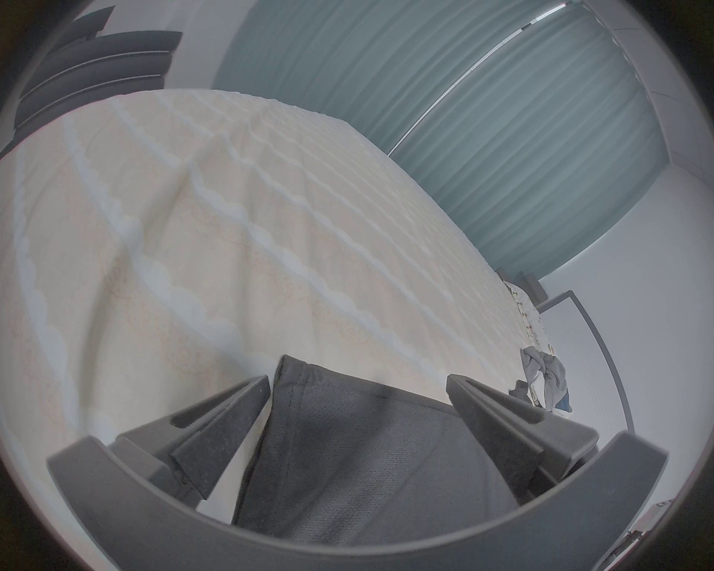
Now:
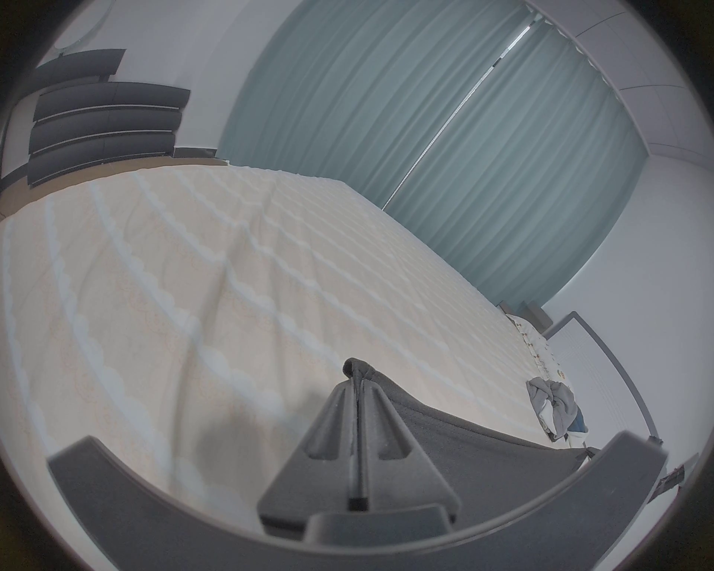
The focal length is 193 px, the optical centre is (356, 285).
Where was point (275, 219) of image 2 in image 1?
[262, 136]
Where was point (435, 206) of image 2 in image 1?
[443, 159]
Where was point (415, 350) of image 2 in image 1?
[419, 293]
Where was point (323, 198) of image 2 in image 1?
[322, 129]
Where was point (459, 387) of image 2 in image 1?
[462, 342]
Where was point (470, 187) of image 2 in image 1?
[483, 144]
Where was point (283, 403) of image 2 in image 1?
[242, 338]
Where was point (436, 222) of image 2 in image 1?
[443, 176]
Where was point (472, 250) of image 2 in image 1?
[478, 211]
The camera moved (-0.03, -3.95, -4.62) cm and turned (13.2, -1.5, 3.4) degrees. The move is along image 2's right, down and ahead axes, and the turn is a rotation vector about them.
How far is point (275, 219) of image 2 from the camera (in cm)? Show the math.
In image 1: (262, 136)
Lens distortion: too large to triangulate
Depth ≈ 32.5 cm
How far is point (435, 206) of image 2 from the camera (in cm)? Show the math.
In image 1: (443, 159)
Lens distortion: too large to triangulate
Depth ≈ 129.3 cm
